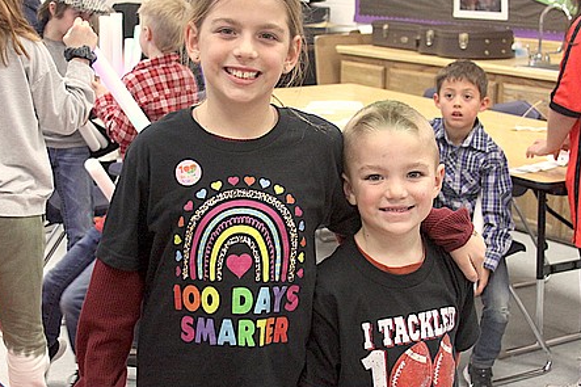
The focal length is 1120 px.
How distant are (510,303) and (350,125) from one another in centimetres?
298

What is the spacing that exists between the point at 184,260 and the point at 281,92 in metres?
3.94

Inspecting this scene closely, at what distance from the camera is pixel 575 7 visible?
138 inches

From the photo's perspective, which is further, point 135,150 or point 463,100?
point 463,100

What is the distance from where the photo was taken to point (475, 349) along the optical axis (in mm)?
3610

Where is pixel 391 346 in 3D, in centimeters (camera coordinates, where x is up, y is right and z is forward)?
(-23, 15, 170)

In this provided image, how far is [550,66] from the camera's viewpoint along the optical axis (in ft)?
19.0

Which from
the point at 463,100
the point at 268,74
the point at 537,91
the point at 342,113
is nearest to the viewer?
the point at 268,74

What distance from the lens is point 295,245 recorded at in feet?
5.45

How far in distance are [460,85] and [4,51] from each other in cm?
141

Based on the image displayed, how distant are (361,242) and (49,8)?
232cm

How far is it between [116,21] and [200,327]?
8.94 ft

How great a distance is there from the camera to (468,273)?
1.77m

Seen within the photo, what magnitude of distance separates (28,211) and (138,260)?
1247 mm

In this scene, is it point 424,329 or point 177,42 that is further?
point 177,42

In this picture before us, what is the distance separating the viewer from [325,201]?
67.3 inches

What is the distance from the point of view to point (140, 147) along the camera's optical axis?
163 cm

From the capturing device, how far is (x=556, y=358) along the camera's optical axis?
3982 millimetres

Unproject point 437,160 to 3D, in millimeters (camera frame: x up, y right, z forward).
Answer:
(52, 231, 1756)

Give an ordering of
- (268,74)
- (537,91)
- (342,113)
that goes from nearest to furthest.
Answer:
(268,74)
(342,113)
(537,91)

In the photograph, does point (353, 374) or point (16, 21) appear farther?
point (16, 21)

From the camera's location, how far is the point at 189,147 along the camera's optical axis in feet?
5.33

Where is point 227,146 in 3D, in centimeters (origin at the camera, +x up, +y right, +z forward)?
(7, -9, 163)
